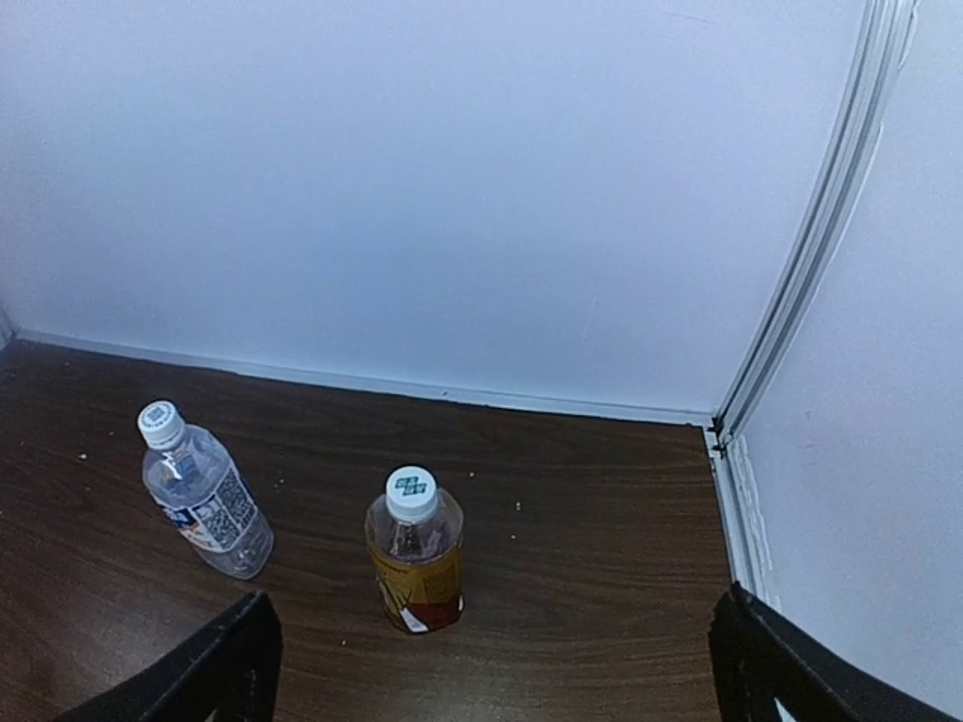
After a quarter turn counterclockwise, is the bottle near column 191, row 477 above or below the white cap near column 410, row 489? below
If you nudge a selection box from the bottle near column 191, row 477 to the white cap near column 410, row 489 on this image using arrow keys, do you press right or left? right
